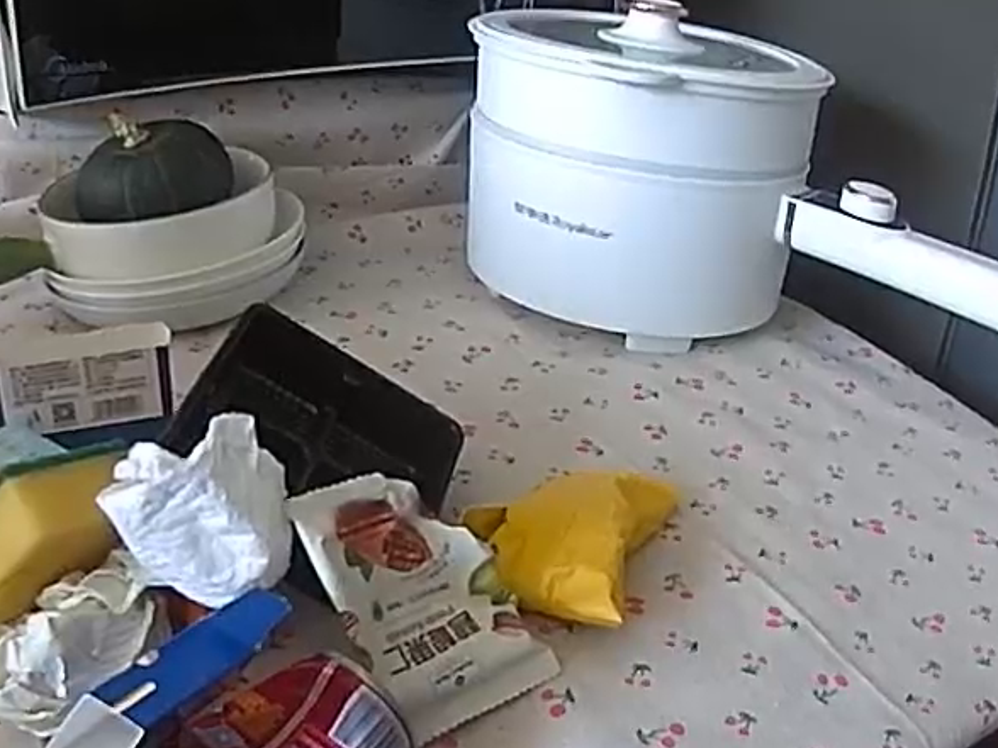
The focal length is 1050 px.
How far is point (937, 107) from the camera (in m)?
0.637
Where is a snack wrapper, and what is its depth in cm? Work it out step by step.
Pixel: (426, 608)
Endpoints: (349, 484), (489, 710)
Size in pixels = √((489 - 349)² + (710 - 484)²) = 266 px
Real size ≈ 9.7 cm
Distance from the camera = focal length · real size / size in pixels = 1050 · 9.7 / 266 = 38.3 cm
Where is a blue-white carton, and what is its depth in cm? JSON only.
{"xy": [163, 692], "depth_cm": 28.9}
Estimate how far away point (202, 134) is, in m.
0.622
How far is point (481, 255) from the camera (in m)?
0.655
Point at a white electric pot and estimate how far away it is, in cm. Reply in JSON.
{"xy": [647, 192], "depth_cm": 55.6}
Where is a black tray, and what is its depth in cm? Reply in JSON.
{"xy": [325, 429], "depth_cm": 44.6}
